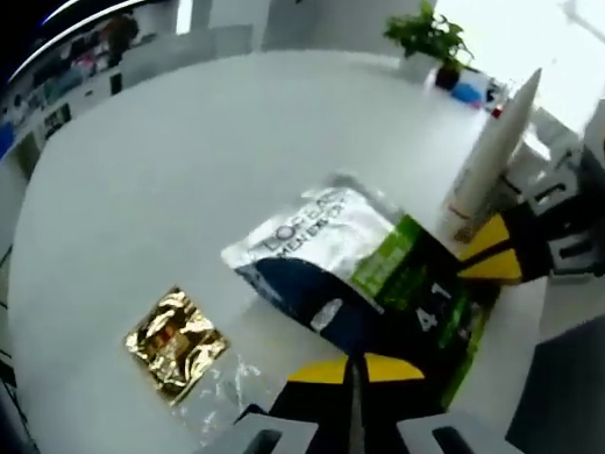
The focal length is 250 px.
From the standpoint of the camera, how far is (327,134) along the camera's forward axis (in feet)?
1.08

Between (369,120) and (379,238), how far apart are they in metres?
0.31

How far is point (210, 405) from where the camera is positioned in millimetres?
113

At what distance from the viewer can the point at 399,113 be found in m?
0.44

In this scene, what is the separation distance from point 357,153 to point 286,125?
0.12m

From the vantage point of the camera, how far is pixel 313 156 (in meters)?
0.29

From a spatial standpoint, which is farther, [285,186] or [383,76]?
[383,76]

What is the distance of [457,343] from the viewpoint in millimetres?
116

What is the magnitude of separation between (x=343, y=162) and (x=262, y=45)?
2.94 meters

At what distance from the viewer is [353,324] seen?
124 mm

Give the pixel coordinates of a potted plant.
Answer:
(426, 36)

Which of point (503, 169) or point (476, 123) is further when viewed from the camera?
point (476, 123)

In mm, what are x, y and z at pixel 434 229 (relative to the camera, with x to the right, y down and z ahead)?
(128, 1, 218)

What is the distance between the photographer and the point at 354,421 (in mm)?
109

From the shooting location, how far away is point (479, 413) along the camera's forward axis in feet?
0.33

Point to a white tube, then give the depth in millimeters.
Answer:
(490, 150), 140 millimeters

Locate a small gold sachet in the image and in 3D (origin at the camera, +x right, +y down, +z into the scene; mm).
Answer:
(176, 339), at (-89, 71, 139)

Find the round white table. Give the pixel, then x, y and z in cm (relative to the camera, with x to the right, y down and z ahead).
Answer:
(161, 162), at (-18.4, -8.5, 27.3)

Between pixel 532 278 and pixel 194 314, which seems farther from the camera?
pixel 194 314

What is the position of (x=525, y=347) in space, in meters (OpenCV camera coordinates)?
(0.192, 0.104, 0.130)

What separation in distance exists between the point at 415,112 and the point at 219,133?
413 millimetres
